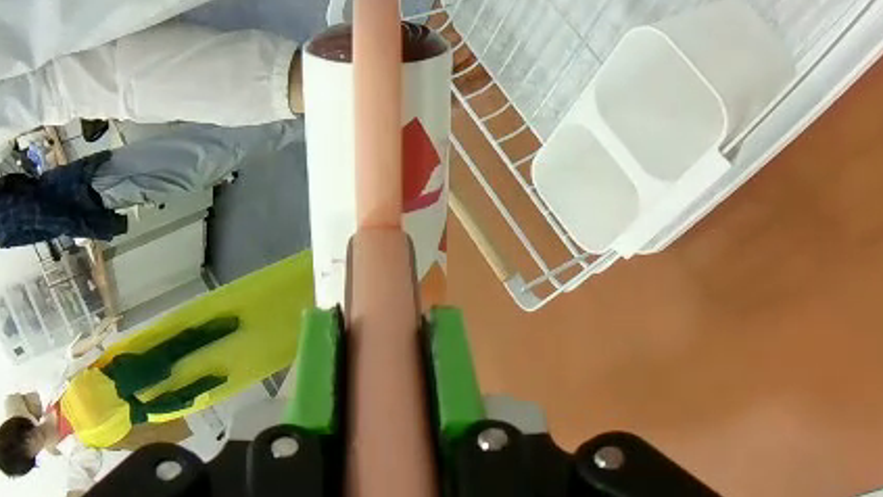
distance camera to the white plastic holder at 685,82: 37 cm
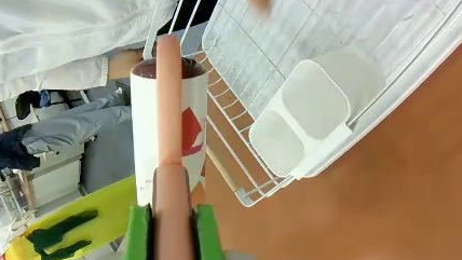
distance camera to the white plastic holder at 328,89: 38 cm
